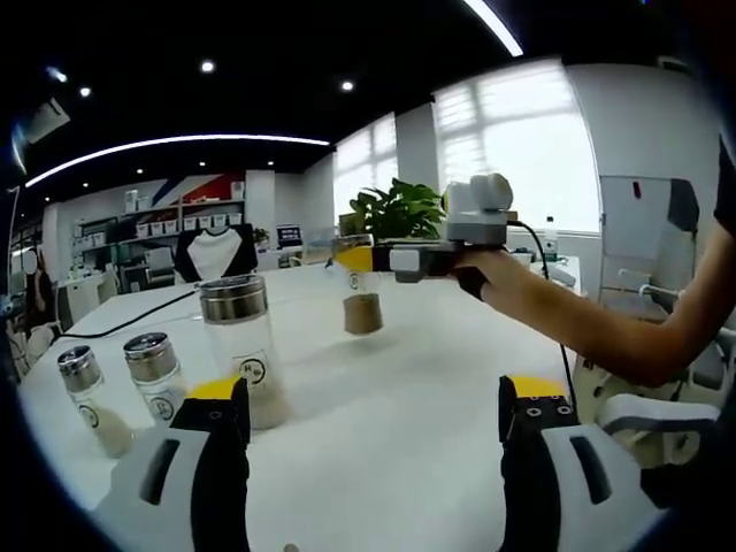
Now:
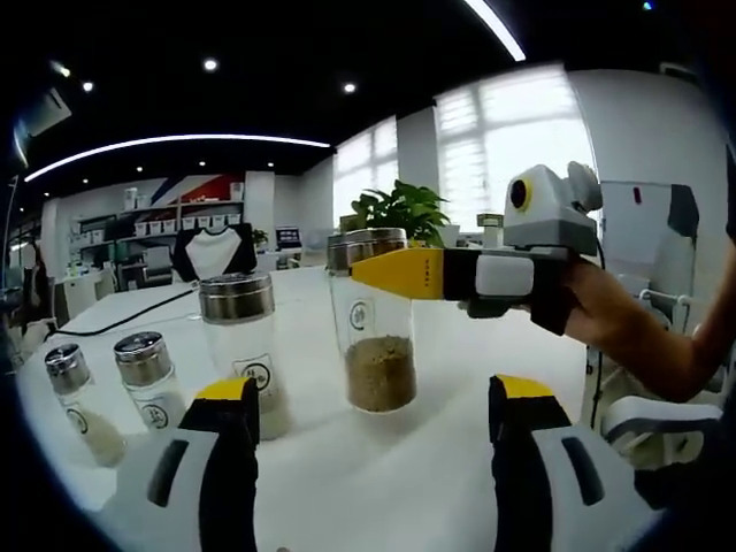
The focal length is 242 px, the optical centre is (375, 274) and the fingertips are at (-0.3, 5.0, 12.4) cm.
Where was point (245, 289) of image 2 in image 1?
[241, 292]
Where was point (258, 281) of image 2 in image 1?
[252, 284]
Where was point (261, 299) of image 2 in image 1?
[256, 301]
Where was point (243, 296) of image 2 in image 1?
[239, 298]
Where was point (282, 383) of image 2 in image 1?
[278, 375]
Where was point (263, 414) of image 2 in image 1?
[258, 408]
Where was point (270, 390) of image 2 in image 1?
[266, 383]
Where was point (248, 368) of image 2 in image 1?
[245, 363]
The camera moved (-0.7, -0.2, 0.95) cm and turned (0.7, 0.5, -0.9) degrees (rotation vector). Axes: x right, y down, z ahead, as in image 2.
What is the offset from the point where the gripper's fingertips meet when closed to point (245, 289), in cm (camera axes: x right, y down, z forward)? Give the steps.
In image 1: (241, 292)
Lens distortion: too large to triangulate
Depth ≈ 13.2 cm
Right of the camera ≈ -7.9 cm
Down from the camera ≈ 0.9 cm
Offset = (right, down, depth) - fingertips = (-7.9, 0.9, 13.2) - (-0.3, 5.0, 12.4) = (-7.6, -4.1, 0.8) cm
Between the fingers? no
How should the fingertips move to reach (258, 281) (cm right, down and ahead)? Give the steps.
In image 1: (252, 284)
Lens distortion: small
Corrected for the turn = (252, 284) rotated by (-0.7, -0.5, 0.9) degrees = (249, 285)
Shift in x = 249 - 258 = -9 px, too small to triangulate
Depth ≈ 14.0 cm
Right of the camera ≈ -7.4 cm
Down from the camera ≈ 0.4 cm
Offset = (right, down, depth) - fingertips = (-7.4, 0.4, 14.0) - (-0.3, 5.0, 12.4) = (-7.1, -4.6, 1.6) cm
Between the fingers? no
